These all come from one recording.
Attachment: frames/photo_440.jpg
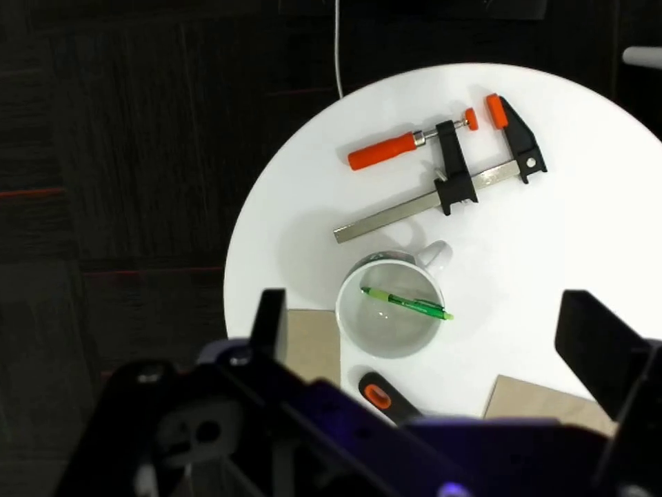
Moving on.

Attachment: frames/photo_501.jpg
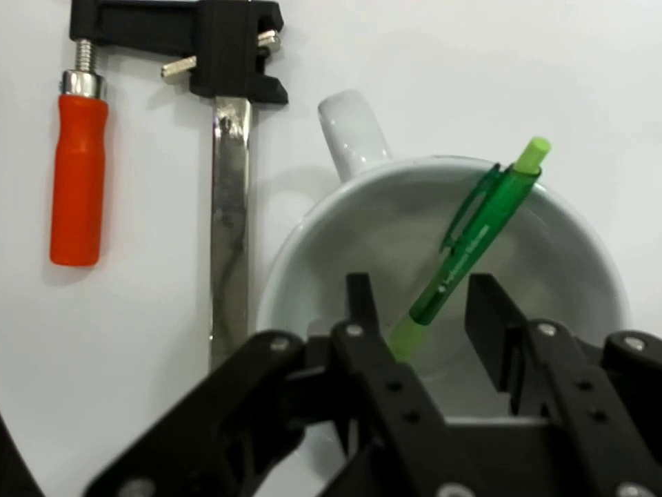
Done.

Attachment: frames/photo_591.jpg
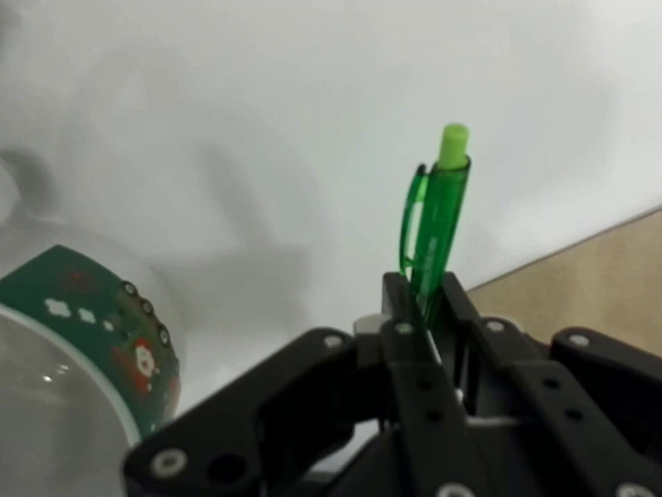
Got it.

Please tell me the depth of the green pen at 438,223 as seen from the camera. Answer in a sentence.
From the look of it, the green pen at 438,223 is 171 mm from the camera.
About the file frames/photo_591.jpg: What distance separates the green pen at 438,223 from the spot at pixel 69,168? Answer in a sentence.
Going straight from the green pen at 438,223 to the spot at pixel 69,168 covers 157 mm.
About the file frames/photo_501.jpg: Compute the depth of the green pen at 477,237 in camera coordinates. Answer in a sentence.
From the look of it, the green pen at 477,237 is 178 mm from the camera.
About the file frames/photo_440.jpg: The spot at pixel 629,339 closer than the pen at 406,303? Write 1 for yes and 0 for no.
1
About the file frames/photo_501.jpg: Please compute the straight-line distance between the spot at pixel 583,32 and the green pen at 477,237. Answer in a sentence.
Going straight from the spot at pixel 583,32 to the green pen at 477,237 covers 134 mm.
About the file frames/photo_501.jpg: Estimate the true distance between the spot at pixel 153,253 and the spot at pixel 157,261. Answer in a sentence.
Taking depth into account, the spot at pixel 153,253 and the spot at pixel 157,261 are 4 mm apart.
